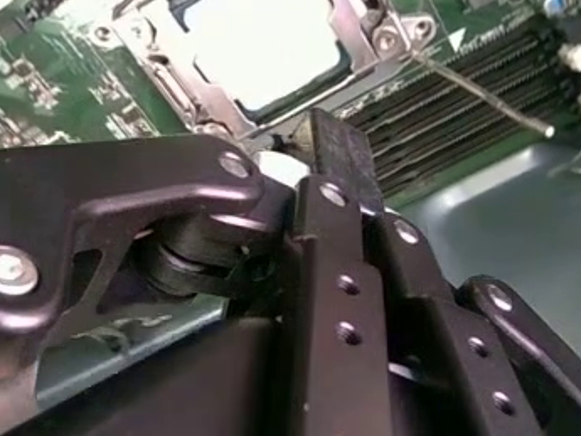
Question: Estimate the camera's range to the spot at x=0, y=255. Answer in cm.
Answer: 7.0 centimetres

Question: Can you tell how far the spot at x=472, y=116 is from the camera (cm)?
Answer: 24.5 centimetres

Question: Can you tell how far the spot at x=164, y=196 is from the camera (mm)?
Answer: 96 millimetres

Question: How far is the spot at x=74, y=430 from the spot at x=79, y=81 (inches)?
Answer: 7.6 inches

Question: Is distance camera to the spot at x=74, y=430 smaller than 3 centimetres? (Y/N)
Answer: N

